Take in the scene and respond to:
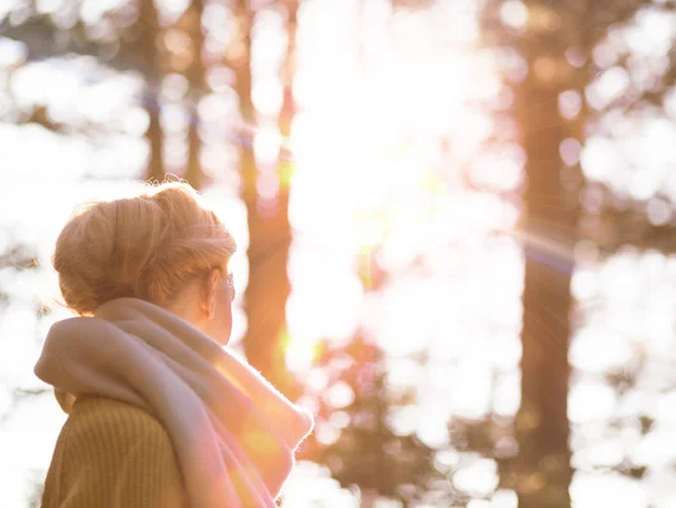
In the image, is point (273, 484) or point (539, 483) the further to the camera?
point (539, 483)

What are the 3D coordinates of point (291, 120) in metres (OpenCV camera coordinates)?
(-0.36, -1.02, 7.19)

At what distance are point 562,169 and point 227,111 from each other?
2.59 meters

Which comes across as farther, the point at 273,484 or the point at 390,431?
the point at 390,431

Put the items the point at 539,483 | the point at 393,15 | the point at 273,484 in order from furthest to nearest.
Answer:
1. the point at 393,15
2. the point at 539,483
3. the point at 273,484

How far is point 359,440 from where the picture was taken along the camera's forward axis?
6.53 metres

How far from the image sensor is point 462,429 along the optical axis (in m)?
6.39

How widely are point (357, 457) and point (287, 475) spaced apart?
4.35m

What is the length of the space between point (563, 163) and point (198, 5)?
307 cm

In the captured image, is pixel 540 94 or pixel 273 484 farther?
pixel 540 94

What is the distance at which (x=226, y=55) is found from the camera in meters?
7.33

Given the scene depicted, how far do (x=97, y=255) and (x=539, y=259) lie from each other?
4848mm

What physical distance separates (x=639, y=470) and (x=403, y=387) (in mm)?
1655

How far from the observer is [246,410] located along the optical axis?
218 centimetres

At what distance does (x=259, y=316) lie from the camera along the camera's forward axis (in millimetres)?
6735

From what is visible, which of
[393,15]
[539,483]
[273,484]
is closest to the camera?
[273,484]

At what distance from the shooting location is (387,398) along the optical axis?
659cm

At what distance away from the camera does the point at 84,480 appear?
1.91 meters

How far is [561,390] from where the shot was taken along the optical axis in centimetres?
630

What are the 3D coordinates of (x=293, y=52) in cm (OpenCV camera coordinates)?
(-35, -157, 736)

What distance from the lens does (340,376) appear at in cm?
661

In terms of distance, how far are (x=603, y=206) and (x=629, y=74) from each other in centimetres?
93

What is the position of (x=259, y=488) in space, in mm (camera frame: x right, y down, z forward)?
(-179, 533, 2141)
